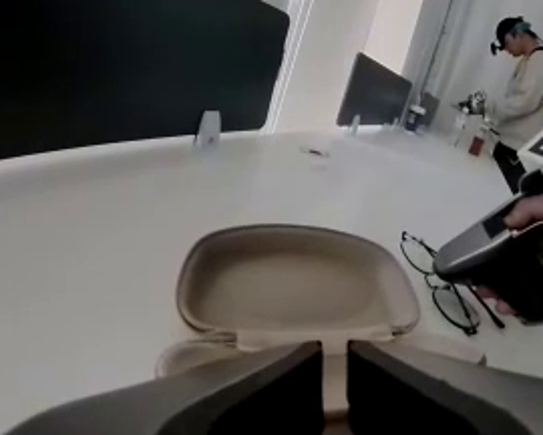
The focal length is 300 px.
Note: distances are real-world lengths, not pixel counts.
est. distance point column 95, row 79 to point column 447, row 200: 61.9 centimetres
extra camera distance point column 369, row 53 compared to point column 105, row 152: 101.4 centimetres
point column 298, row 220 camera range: 35.1 centimetres
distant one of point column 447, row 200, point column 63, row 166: point column 447, row 200
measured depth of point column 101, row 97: 34.7 centimetres
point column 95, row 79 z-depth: 32.9 centimetres
